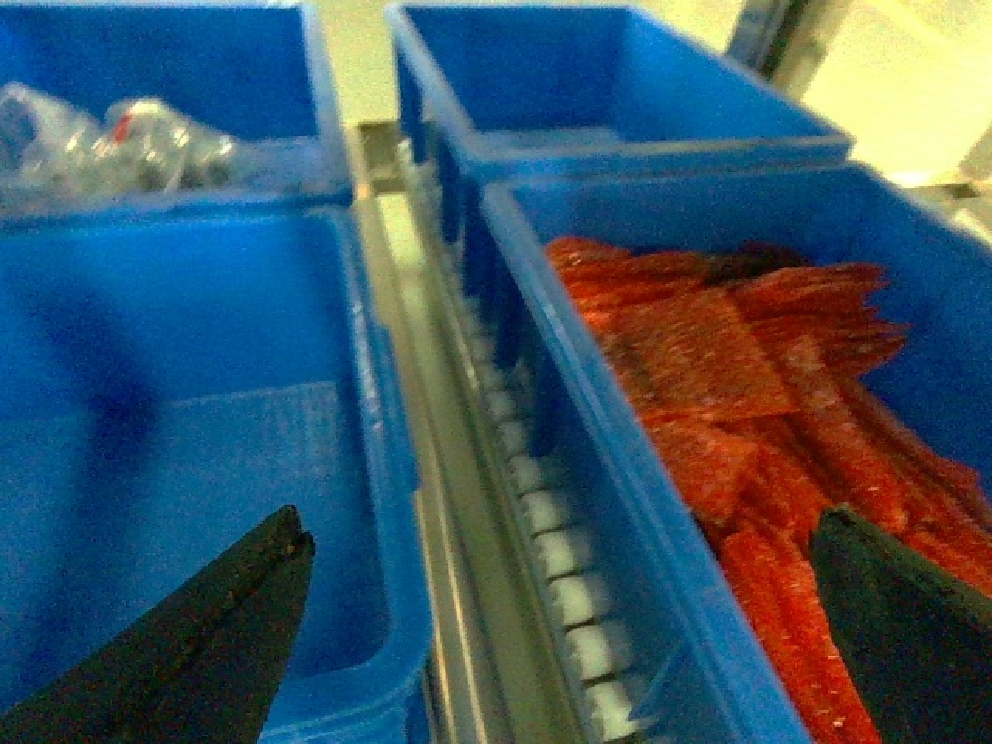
The distance from the camera to the blue crate at (152,489) is 43.9 cm.
To grasp the blue crate at (152,489), the jaws have to slide left.
